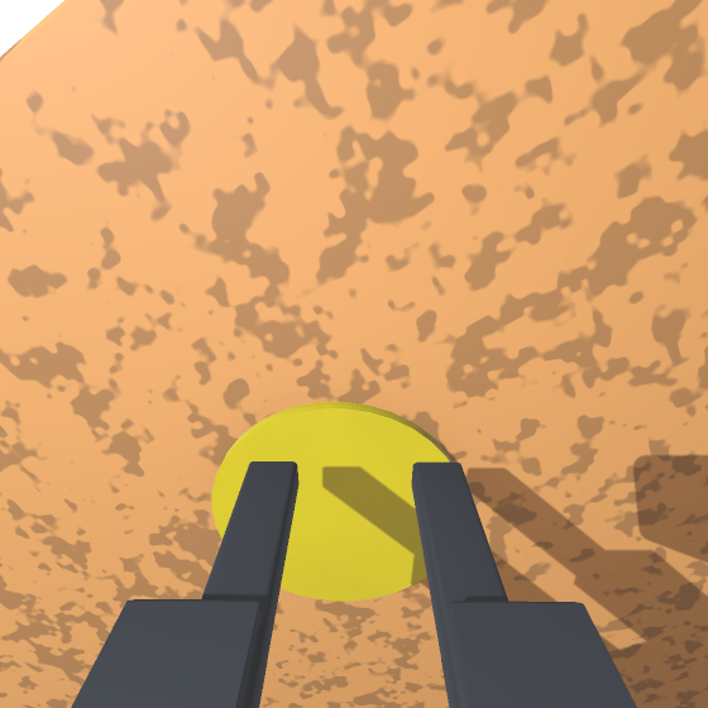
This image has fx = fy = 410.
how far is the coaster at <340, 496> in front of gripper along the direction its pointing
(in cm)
1.7

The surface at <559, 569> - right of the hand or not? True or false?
true

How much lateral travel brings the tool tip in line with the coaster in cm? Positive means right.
-0.5

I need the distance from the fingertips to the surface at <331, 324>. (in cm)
4.3

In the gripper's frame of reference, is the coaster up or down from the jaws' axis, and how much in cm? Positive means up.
-2.5

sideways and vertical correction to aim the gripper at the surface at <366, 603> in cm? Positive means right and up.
0.5, -8.7

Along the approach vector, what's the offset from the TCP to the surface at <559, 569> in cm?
1.9

